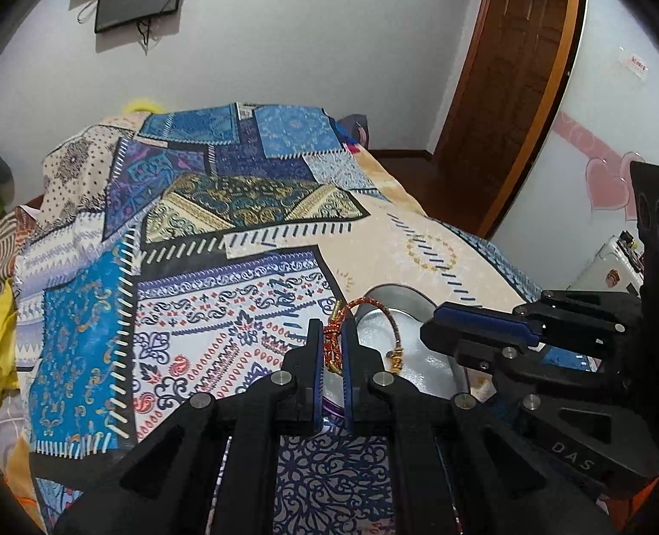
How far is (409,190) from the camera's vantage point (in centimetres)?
164.8

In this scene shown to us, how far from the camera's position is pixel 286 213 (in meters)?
0.261

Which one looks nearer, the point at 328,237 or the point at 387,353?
the point at 387,353

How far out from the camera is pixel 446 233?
0.281 m

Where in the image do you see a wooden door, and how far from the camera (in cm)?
[513, 93], 108.5 cm

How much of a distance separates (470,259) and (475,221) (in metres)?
1.527

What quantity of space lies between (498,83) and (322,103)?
47.93 inches

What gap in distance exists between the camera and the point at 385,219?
0.284m

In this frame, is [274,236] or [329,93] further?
[329,93]

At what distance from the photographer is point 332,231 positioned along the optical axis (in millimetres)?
264

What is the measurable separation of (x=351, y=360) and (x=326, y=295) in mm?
122

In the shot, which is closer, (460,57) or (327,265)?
(327,265)

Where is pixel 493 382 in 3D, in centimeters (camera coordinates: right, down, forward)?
(6.7, 4.8, 8.5)

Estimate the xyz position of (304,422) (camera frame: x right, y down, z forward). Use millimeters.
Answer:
(-7, 46, 68)

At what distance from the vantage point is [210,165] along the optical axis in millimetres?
456

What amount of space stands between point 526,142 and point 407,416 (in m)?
1.185

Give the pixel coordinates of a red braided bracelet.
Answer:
[368, 304]

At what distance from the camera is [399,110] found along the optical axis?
5.167 ft

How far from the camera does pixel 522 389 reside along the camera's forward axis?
7.1 centimetres
